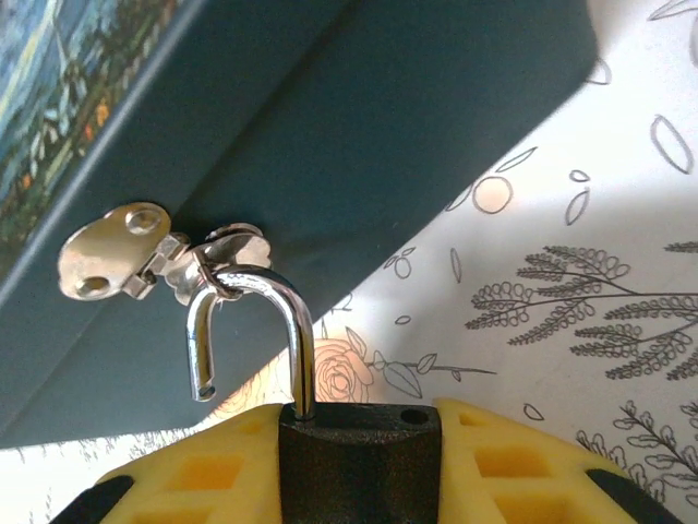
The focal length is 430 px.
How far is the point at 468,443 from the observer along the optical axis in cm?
7.3

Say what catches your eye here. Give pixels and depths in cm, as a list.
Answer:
- padlock (360, 471): 7.5 cm

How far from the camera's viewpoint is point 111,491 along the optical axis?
6.0 cm

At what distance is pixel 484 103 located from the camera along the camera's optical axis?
0.08 m

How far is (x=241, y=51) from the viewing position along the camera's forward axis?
5.5 cm

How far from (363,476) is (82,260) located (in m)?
0.06

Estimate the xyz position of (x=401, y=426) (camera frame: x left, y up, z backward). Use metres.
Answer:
(-0.009, -0.031, -0.080)

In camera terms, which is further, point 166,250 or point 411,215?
point 411,215

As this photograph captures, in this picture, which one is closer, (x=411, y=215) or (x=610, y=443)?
(x=610, y=443)

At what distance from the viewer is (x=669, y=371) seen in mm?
75

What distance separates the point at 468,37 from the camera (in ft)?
0.23

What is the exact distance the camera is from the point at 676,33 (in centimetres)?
8.5

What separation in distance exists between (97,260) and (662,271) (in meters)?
0.10

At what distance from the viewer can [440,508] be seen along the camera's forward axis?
0.263 feet

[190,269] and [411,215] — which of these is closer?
[190,269]

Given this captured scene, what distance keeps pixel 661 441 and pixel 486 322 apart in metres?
0.04

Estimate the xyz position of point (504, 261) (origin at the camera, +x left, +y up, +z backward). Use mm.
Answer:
(-34, 0, -96)

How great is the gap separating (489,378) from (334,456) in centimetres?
3.9
